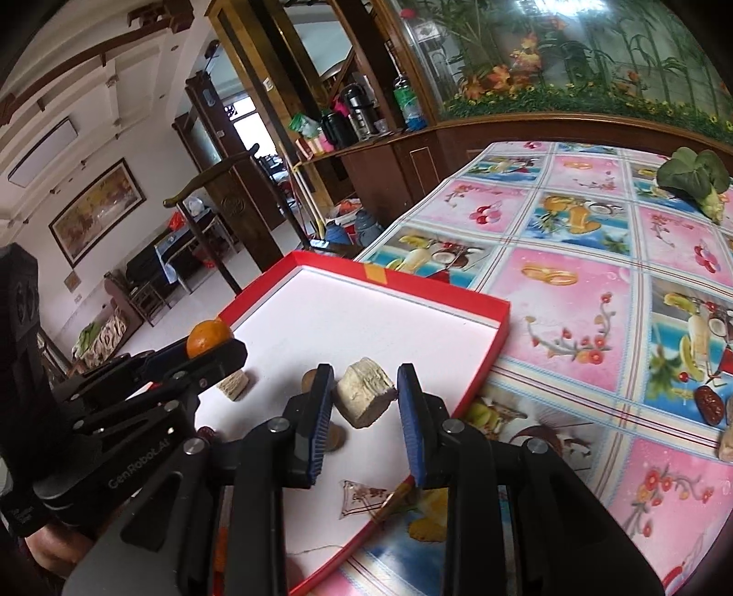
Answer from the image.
[request] I'd like to know the width of the beige chunk near (365, 392). Report lengths in inches. No need to be exact. Digits only.
[reply] 1
[request] If I drew a straight line from the beige chunk near (365, 392) to the red-rimmed white tray near (316, 309), how long would it be in inches? No need to be exact. Digits only.
[reply] 7
[request] How far away does the red-rimmed white tray sit from the point where this was shot in inches? No need to be exact. Digits only.
[reply] 11
